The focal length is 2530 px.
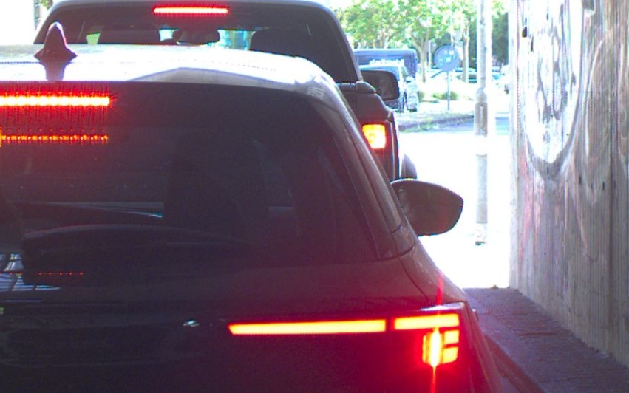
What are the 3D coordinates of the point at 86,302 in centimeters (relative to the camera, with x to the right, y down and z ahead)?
(-39, 18, 439)

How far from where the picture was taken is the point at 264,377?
14.1ft

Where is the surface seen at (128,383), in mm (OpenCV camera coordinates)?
(-321, 319, 4376)

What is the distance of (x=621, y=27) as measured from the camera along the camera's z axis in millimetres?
12284

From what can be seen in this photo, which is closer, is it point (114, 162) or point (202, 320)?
point (202, 320)

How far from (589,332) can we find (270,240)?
905 centimetres

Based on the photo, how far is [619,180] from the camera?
40.5 feet

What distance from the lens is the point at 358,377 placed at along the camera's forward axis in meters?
4.38

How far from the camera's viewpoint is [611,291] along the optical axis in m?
12.6

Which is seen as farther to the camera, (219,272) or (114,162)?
(114,162)

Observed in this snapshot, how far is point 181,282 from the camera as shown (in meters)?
4.45

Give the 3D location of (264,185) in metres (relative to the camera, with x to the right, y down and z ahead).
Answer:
(-0.09, -0.02, 4.72)

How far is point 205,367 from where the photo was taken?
14.1 ft

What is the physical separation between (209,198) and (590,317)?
28.4 ft

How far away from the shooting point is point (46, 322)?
4339 millimetres

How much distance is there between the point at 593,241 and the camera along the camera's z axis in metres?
13.2

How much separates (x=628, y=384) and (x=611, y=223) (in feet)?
5.09

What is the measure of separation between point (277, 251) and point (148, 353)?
1.30 feet

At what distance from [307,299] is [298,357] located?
5.1 inches

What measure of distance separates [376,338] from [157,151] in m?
0.61
